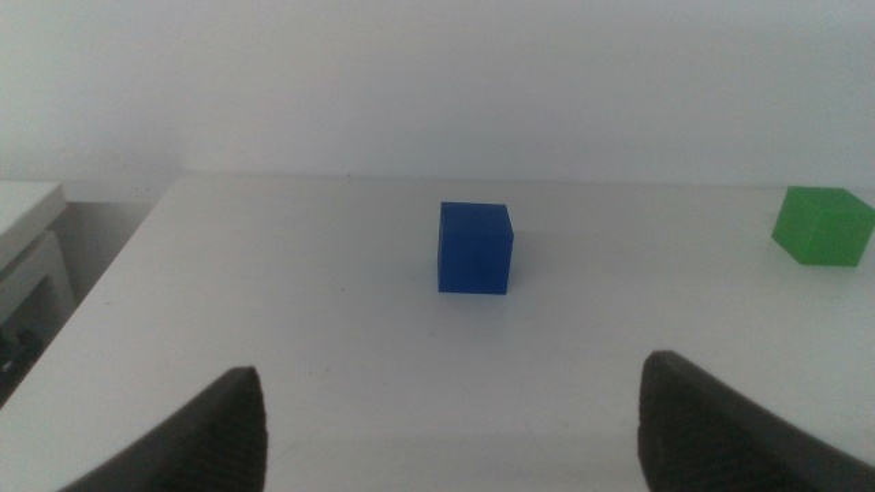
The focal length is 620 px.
A grasp on the blue cube at [476, 246] requires a jaw opening of about 52 millimetres.
The blue cube at [476, 246] lies at roughly 439 millimetres from the camera.
The vector from the blue cube at [476, 246] to the green cube at [823, 224] has a length of 291 millimetres.
The distance between the camera and the green cube at [823, 224] comes out to 502 millimetres.
